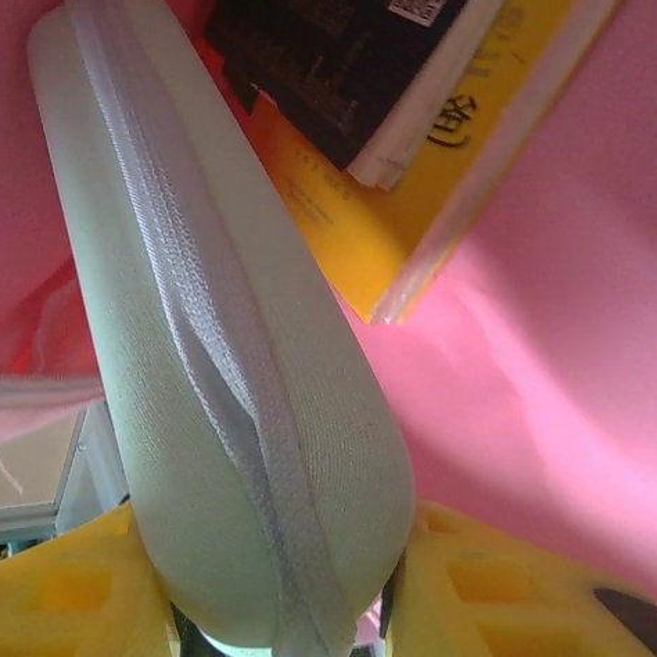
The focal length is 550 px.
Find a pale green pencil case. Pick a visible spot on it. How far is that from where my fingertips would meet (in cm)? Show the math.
Where the fingertips would meet: at (280, 532), depth ≈ 9.3 cm
Pale green pencil case: at (243, 406), depth ≈ 6.8 cm
Ahead = object depth - fingertip depth = 6.8 - 9.3 = -2.5 cm
Right of the fingertips ≈ -0.5 cm
Down from the fingertips ≈ -2.5 cm
Total distance = sqrt(ahead^2 + right^2 + down^2) = sqrt((-2.5)^2 + (-0.5)^2 + (-2.5)^2) = 3.6 cm
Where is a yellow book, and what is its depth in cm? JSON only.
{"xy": [351, 212], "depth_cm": 20.9}
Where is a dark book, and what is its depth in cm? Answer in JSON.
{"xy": [325, 61], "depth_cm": 20.6}
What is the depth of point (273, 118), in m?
0.247
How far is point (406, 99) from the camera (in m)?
0.174
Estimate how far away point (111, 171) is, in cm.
8.8
